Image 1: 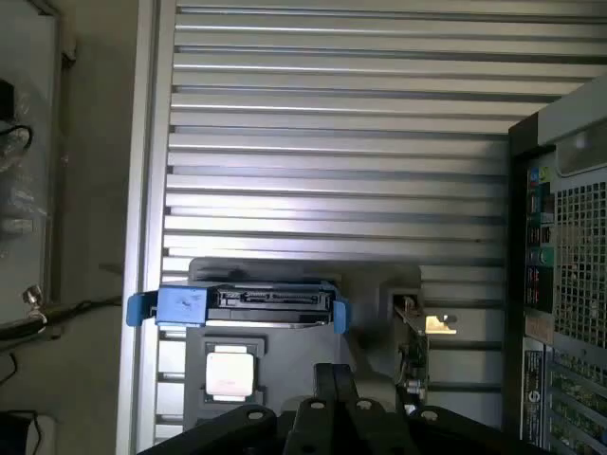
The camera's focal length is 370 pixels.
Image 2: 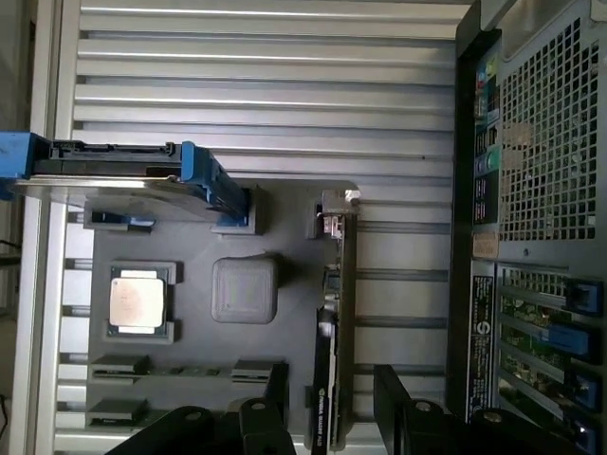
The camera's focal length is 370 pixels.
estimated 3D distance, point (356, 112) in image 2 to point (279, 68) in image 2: 7.6 centimetres.
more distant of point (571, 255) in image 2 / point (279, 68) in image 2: Point (279, 68) in image 2.
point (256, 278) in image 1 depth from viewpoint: 35.2 centimetres.
